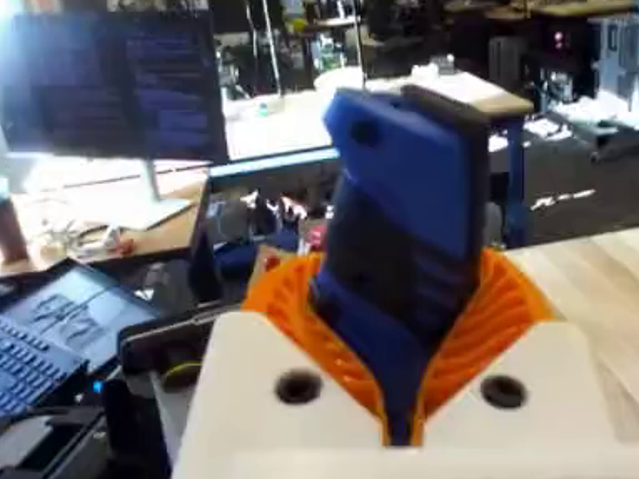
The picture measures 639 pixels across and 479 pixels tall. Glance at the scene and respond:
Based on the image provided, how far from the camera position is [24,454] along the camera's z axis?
392 mm

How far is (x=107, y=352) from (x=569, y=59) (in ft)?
13.630

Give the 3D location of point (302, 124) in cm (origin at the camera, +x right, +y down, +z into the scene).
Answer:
(-5.2, -37.7, 199.4)

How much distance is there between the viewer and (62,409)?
1.417 ft

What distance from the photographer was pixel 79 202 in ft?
5.379

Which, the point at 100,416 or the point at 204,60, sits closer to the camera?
the point at 100,416

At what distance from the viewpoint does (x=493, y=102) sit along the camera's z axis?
2009mm

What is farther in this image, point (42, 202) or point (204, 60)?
point (42, 202)

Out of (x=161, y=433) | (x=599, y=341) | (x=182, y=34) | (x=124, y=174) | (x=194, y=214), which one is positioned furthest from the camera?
(x=124, y=174)

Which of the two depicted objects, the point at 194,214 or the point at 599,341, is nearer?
the point at 599,341

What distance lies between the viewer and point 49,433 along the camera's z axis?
408mm

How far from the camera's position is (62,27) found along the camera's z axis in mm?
1331

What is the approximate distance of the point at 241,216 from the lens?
2396 mm

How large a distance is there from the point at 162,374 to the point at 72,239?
1.237 meters

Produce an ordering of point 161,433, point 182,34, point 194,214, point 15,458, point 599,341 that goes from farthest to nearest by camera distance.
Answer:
point 194,214, point 182,34, point 599,341, point 15,458, point 161,433

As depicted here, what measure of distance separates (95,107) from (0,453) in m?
1.119

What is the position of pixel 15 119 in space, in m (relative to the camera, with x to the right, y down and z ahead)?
(-0.680, -0.273, 1.444)

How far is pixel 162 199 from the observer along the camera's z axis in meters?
1.594

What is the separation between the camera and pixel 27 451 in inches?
15.54

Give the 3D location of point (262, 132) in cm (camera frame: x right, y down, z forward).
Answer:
(-17.6, -33.9, 194.8)

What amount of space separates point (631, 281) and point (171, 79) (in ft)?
3.232

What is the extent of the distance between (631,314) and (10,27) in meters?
1.336

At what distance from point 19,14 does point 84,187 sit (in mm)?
516
